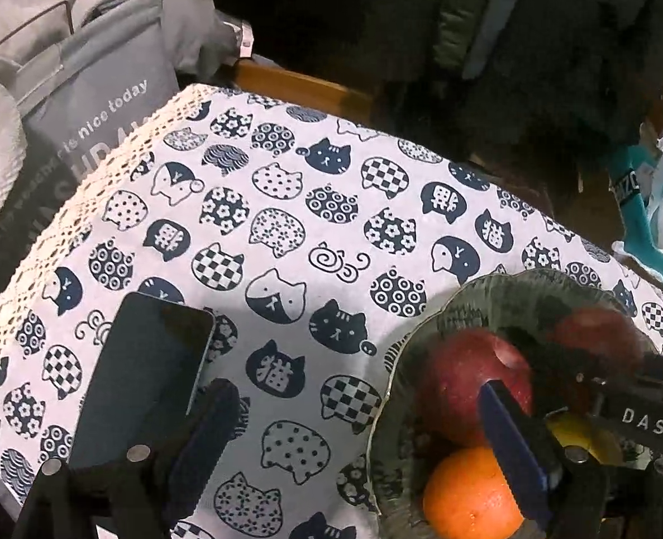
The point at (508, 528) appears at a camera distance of 12 centimeters.
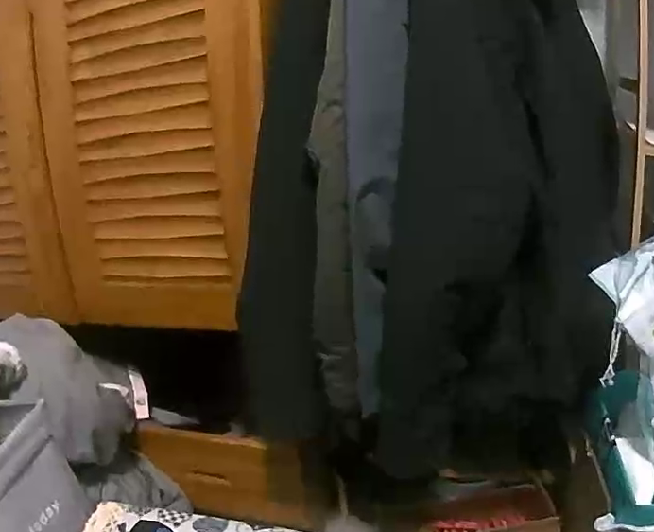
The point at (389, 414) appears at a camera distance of 68 centimeters.
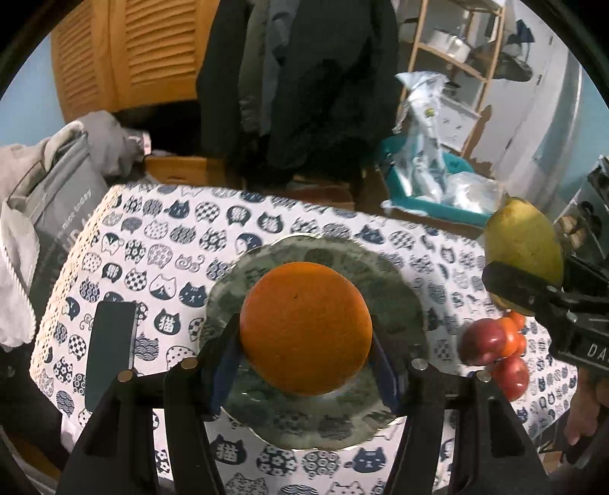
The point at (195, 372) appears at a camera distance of 7 centimeters.
